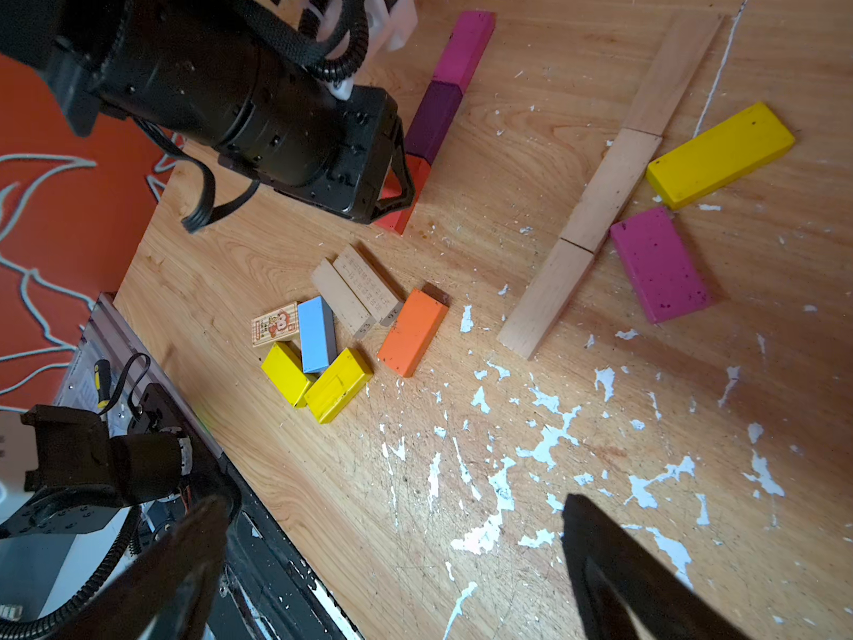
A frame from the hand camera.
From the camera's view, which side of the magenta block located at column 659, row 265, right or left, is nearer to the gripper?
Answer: Left.
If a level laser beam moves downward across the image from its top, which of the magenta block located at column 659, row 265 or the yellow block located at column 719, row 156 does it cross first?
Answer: The yellow block.
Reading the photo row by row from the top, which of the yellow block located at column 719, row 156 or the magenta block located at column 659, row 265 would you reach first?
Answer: The yellow block.
